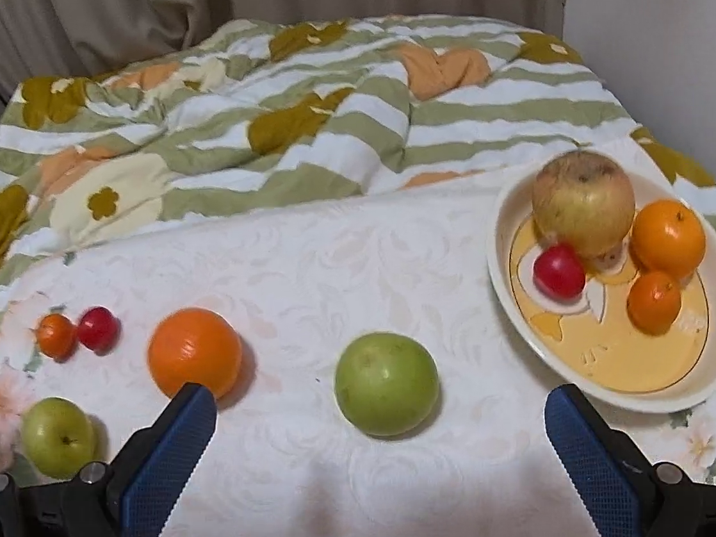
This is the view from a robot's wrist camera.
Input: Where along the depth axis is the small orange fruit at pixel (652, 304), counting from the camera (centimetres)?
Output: Approximately 19.7 centimetres.
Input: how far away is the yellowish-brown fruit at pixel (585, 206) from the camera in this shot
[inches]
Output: Approximately 8.1 inches.
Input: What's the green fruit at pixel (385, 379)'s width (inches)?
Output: Approximately 2.0 inches.
